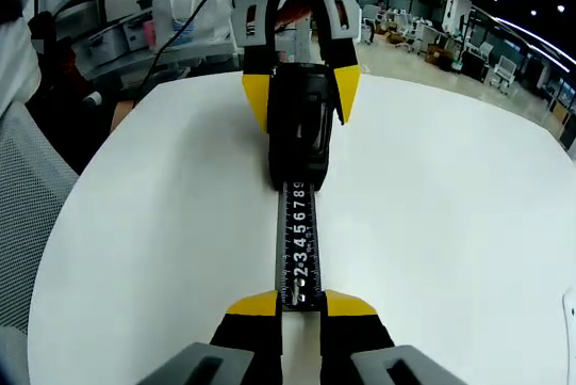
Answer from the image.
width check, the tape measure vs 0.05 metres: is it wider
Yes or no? no
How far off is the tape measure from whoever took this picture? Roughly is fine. Looks like 0.12 metres.
